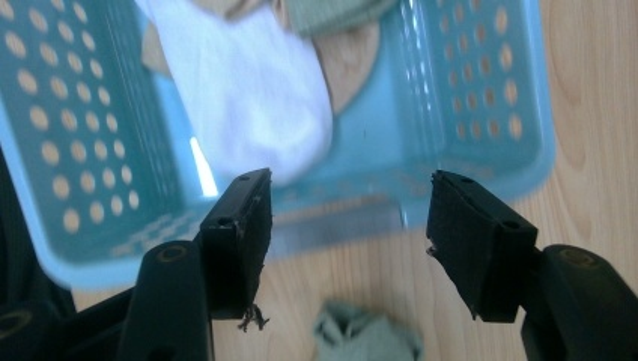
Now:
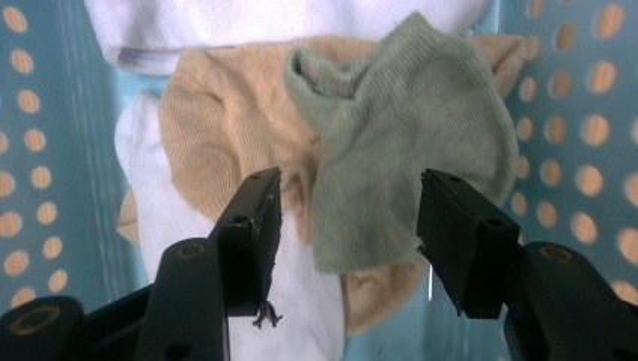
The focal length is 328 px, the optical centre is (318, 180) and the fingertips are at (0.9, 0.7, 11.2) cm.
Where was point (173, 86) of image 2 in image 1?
out of view
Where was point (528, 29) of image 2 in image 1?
out of view
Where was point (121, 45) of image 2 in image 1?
out of view
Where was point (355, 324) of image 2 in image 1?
[338, 95]
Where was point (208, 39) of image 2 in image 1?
out of view
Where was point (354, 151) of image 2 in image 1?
out of view
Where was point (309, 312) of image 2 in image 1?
[299, 87]
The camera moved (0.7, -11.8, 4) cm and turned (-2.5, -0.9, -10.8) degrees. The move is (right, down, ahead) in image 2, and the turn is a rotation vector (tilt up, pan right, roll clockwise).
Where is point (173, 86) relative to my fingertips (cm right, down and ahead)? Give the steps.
Match in image 1: out of view, so can't triangulate
Depth ≈ 13.3 cm
Right of the camera = (x − centre x) × depth / focal length = (173 − 318) × 13.3 / 328 = -5.9 cm
Down from the camera = (y − centre y) × depth / focal length = (86 − 180) × 13.3 / 328 = -3.8 cm
From the fingertips = (right, down, depth) − fingertips = (-5.9, -3.8, 13.3) − (0.9, 0.7, 11.2) = (-6.8, -4.5, 2.1) cm
Between the fingers? no
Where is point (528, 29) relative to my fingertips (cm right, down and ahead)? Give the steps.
Match in image 1: out of view, so can't triangulate
Depth ≈ 12.4 cm
Right of the camera = (x − centre x) × depth / focal length = (528 − 318) × 12.4 / 328 = 7.9 cm
Down from the camera = (y − centre y) × depth / focal length = (29 − 180) × 12.4 / 328 = -5.7 cm
From the fingertips = (right, down, depth) − fingertips = (7.9, -5.7, 12.4) − (0.9, 0.7, 11.2) = (7.0, -6.4, 1.2) cm
Between the fingers? no
